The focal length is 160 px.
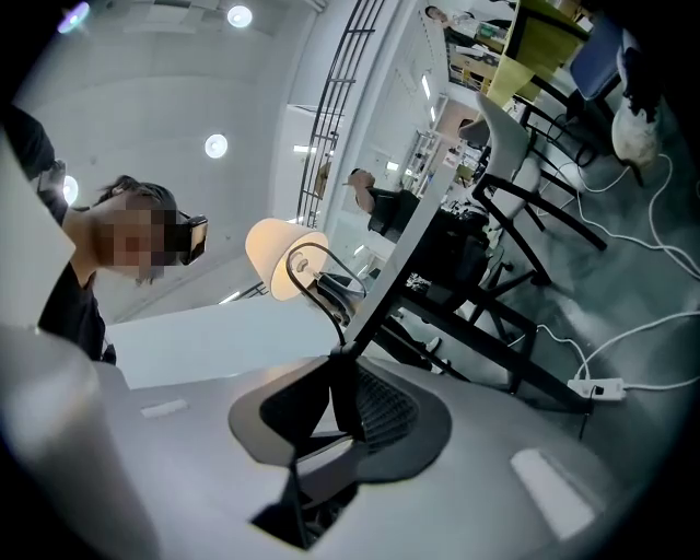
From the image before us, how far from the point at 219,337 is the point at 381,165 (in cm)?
487.0

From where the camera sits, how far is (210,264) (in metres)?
4.678

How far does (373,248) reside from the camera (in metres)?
0.700

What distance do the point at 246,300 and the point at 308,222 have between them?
2.793m

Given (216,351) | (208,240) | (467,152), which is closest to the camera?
(216,351)

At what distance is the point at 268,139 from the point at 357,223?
11.046 feet

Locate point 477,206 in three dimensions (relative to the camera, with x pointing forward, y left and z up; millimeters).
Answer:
(1662, -1634, 885)

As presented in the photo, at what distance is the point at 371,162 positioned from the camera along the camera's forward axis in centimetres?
334.5

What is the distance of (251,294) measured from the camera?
4432 millimetres

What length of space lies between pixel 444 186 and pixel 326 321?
8.491 feet

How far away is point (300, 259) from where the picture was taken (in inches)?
16.32

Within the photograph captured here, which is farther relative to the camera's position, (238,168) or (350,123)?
(238,168)

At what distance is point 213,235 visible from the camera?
419.4cm

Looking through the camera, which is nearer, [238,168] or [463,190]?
[463,190]

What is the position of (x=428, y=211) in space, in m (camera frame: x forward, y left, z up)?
(0.120, -0.065, 0.052)

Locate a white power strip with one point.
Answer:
[596, 386]

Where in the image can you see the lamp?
[282, 257]

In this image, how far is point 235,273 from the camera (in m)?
5.684

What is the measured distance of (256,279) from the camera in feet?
21.429
